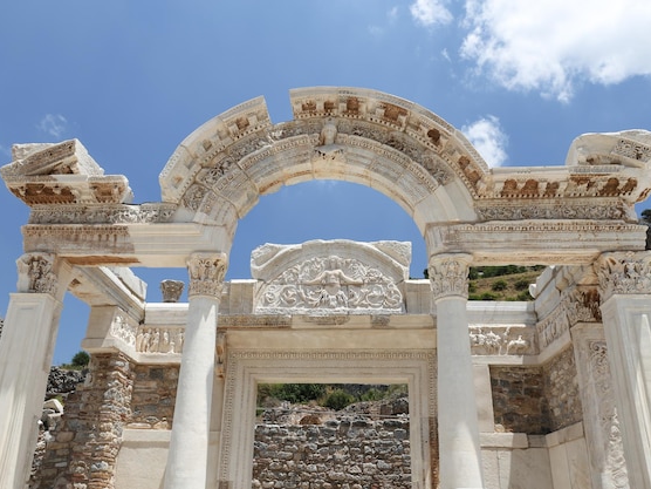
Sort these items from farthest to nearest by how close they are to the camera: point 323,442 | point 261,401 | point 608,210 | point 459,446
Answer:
point 261,401
point 323,442
point 608,210
point 459,446

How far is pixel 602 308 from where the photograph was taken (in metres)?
7.70

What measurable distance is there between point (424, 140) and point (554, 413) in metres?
5.06

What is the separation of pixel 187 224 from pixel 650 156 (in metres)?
6.30

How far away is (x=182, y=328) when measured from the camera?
10.6 m

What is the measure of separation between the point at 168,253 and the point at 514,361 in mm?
6234

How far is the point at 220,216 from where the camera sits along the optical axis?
798 centimetres

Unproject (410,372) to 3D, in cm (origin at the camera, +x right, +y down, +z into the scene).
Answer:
(152, 228, 1036)

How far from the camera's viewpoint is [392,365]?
10435 millimetres

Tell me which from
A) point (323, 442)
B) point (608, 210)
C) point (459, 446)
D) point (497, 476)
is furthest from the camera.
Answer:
point (323, 442)

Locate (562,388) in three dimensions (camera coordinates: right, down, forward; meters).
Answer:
(3.80, 2.31, 9.29)

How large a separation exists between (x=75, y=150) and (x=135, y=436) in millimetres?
4952

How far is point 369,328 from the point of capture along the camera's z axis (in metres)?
10.2

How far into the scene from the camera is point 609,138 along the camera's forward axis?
26.0 ft

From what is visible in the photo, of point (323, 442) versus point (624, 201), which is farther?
point (323, 442)

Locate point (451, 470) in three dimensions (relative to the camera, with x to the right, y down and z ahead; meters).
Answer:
(1.43, 2.57, 6.59)

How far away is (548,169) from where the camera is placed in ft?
25.4

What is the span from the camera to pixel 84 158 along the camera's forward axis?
8327 millimetres

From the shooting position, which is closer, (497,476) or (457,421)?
(457,421)

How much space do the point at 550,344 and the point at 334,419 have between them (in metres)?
8.60

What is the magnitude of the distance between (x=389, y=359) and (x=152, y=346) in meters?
4.31

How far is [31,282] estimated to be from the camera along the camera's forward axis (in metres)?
7.70
